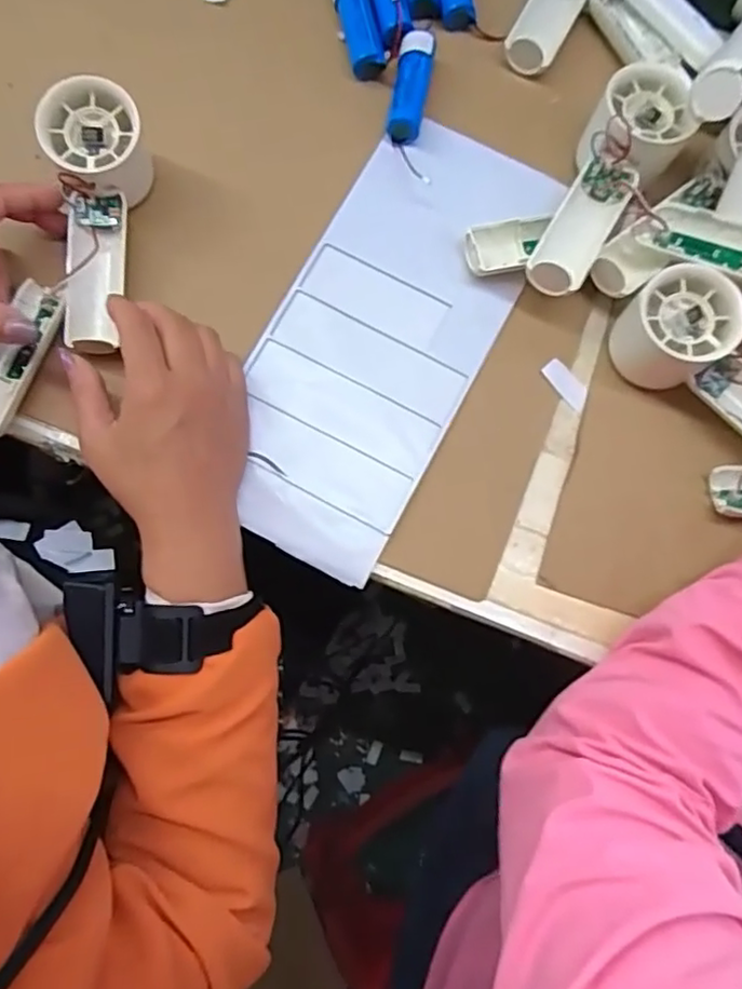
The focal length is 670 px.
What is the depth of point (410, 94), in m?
0.434
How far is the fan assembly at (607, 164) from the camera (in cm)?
41.2
